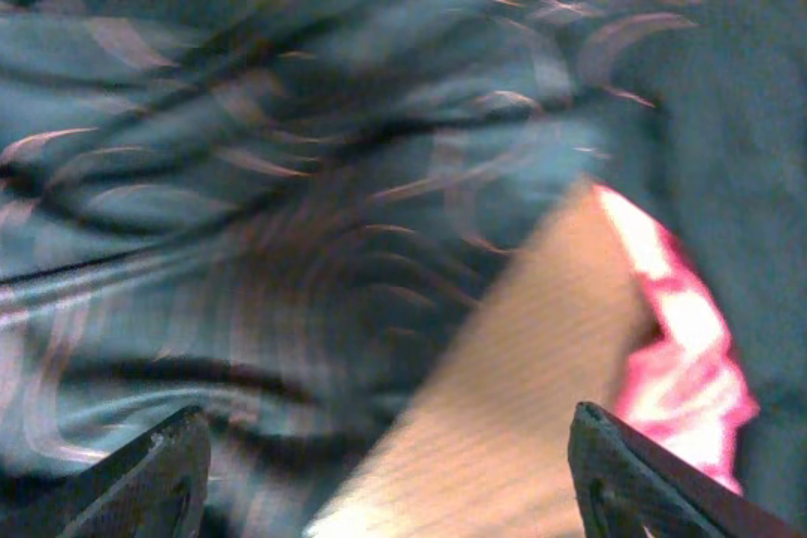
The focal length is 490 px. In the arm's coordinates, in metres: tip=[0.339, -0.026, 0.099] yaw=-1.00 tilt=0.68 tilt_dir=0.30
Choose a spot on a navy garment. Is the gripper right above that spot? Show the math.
Navy garment: at (235, 184)
Going straight down, the gripper lands at: (328, 407)
Gap right in the picture ≈ -0.044 m
Gap up in the picture ≈ 0.092 m
Picture right, in the arm's axes = (cos(yaw), sin(yaw)) = (cos(-1.00), sin(-1.00)) = (0.540, -0.841)
Picture up, in the arm's axes = (-sin(yaw), cos(yaw)) = (0.841, 0.540)
Move = gap right * picture right + gap up * picture up = -0.044 * (0.540, -0.841) + 0.092 * (0.841, 0.540) = (0.054, 0.087) m
Target = tip + move = (0.339, -0.026) + (0.054, 0.087) = (0.393, 0.061) m
Length of the move = sqrt(0.054^2 + 0.087^2) = 0.102 m
Lined up (within 0.02 m)? 0.102 >= 0.02, so no
